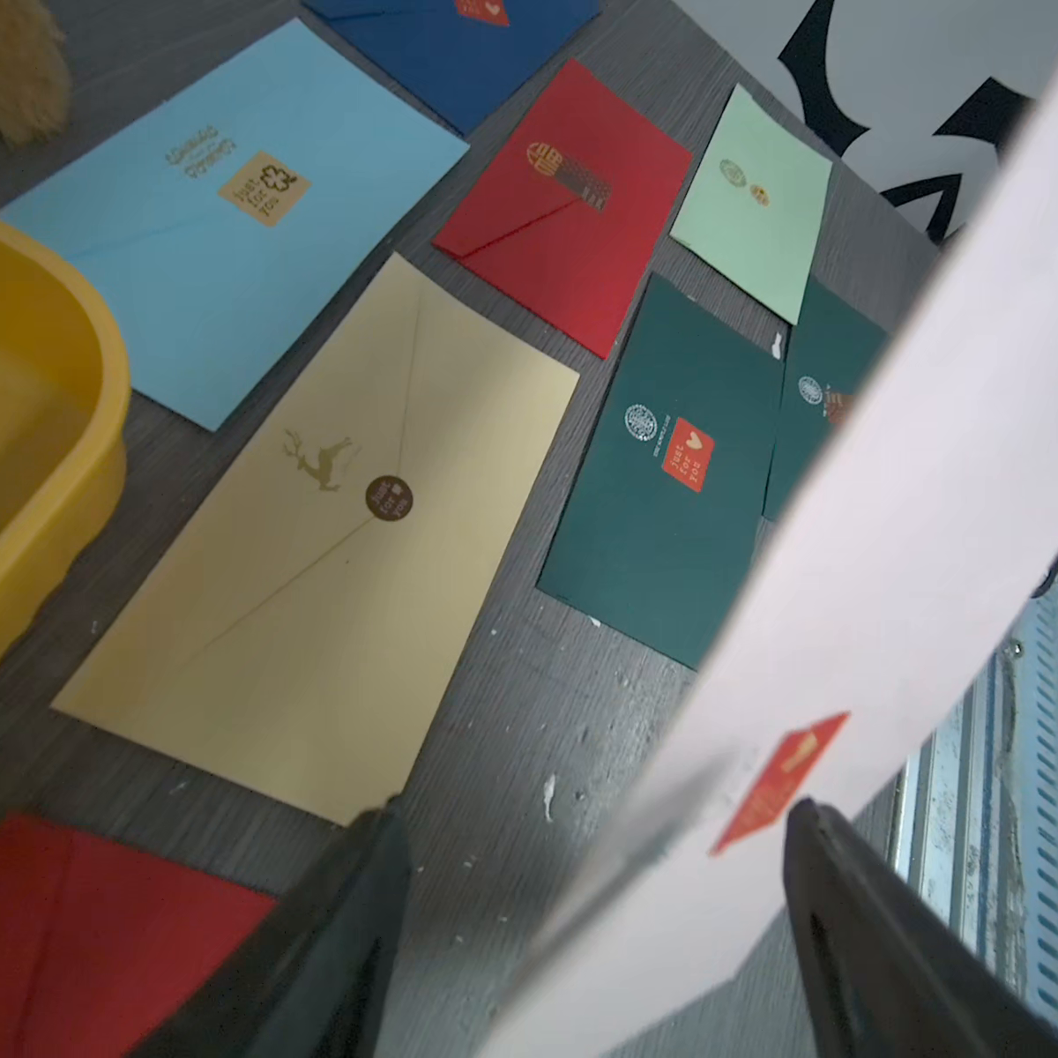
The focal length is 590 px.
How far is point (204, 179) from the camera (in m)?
0.27
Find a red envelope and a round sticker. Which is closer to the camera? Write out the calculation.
Red envelope: at (555, 226), depth: about 35.6 cm
Round sticker: at (385, 494), depth: about 25.1 cm
Depths: 25.1 < 35.6
Closer: round sticker
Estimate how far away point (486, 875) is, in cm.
21.6
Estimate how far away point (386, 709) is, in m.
0.22
